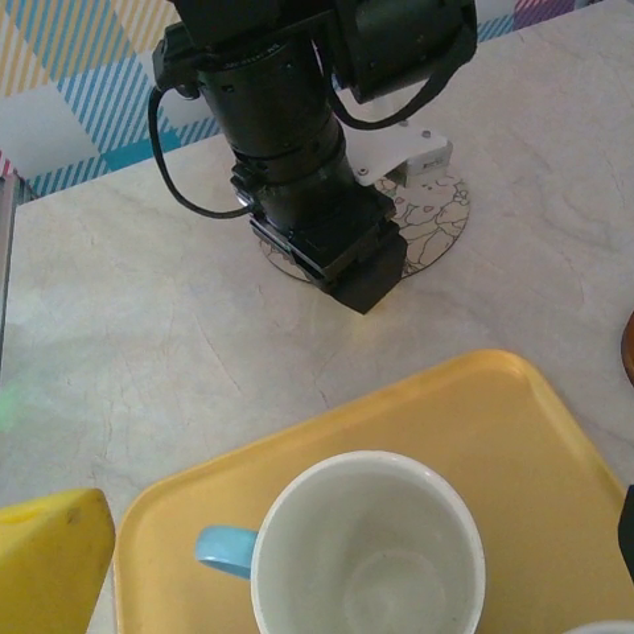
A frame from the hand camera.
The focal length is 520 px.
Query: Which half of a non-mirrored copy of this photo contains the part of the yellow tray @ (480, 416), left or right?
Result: Right
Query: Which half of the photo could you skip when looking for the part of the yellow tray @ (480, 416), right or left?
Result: Left
